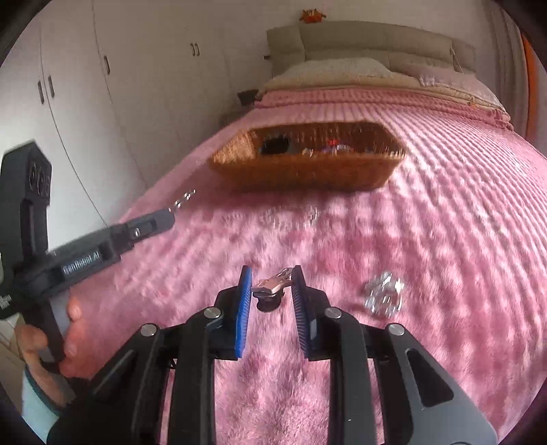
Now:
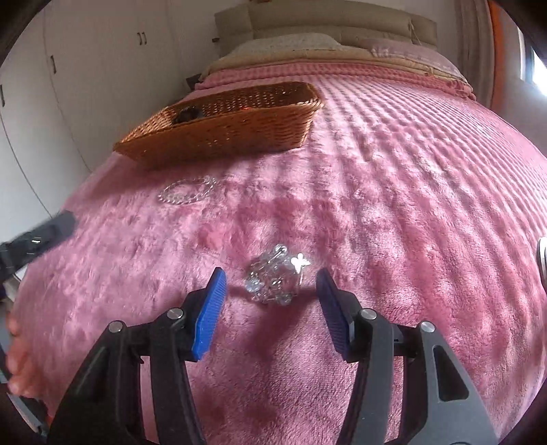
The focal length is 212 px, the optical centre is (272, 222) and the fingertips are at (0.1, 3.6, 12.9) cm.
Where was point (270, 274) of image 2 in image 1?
[379, 294]
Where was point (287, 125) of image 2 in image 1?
[378, 171]
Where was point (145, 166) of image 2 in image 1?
[234, 186]
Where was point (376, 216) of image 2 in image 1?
[445, 252]
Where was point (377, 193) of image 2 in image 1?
[444, 234]
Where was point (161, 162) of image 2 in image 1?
[252, 185]
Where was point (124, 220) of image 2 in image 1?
[225, 237]
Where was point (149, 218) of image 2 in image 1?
[257, 239]
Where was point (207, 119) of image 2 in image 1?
[306, 156]
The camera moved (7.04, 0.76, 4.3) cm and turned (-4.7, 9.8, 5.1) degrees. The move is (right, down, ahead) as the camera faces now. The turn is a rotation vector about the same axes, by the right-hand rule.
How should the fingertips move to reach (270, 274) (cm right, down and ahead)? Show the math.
In image 1: (379, 294)
Lens distortion: too large to triangulate
Estimated depth ≈ 13.3 cm
Right of the camera = (x − centre x) × depth / focal length = (270 − 272) × 13.3 / 212 = -0.1 cm
Down from the camera = (y − centre y) × depth / focal length = (274 − 222) × 13.3 / 212 = 3.3 cm
From the fingertips = (right, down, depth) − fingertips = (-0.1, 3.3, 13.3) − (0.1, 3.6, 12.9) = (-0.2, -0.3, 0.4) cm
If I closed now, would that point be between the fingertips? yes
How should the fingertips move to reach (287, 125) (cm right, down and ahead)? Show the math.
In image 1: (378, 171)
Lens distortion: too large to triangulate
Estimated depth ≈ 20.5 cm
Right of the camera ≈ 1.6 cm
Down from the camera ≈ -10.1 cm
From the fingertips = (right, down, depth) − fingertips = (1.6, -10.1, 20.5) − (0.1, 3.6, 12.9) = (1.5, -13.7, 7.6) cm
If I closed now, would that point be between the fingertips? no
